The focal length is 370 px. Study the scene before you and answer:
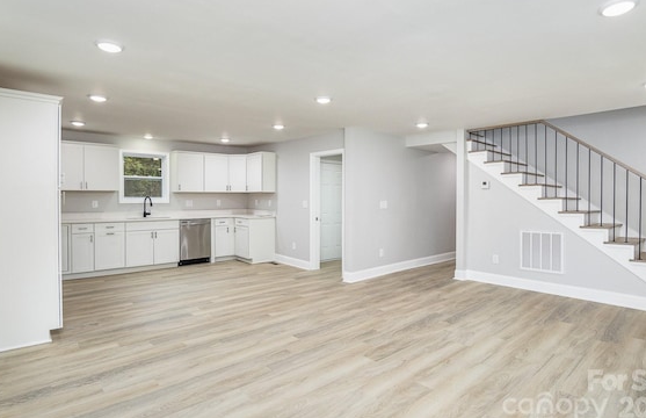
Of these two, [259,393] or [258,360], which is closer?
[259,393]

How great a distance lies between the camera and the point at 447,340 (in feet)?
11.2

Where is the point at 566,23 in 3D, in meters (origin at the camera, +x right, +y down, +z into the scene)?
(1.52, -1.15, 2.22)

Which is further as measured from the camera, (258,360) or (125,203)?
(125,203)

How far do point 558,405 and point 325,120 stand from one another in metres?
4.07

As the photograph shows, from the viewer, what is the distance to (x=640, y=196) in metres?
4.90

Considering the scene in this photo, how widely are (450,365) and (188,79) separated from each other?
3358 mm

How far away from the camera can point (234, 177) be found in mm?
7791

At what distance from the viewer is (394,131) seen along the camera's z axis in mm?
6040

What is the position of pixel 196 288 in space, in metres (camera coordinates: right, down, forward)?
(-1.81, 1.14, 5.43)

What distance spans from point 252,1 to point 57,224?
2.84 m

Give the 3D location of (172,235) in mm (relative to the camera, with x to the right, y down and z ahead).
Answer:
(-2763, 472, 6926)

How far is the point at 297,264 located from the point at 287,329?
3216 mm

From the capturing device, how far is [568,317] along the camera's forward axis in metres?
4.01

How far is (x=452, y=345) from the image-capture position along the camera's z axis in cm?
331

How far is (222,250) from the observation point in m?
7.56

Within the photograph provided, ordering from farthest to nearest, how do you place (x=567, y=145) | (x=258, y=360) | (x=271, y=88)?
(x=567, y=145) → (x=271, y=88) → (x=258, y=360)

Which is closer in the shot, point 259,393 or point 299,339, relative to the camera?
point 259,393

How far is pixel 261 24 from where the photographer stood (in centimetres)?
230

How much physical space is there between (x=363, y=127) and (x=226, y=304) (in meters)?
3.24

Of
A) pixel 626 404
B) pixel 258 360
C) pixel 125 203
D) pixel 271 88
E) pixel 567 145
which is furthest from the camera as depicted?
pixel 125 203

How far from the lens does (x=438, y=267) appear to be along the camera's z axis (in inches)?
267

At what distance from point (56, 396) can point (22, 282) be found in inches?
51.2
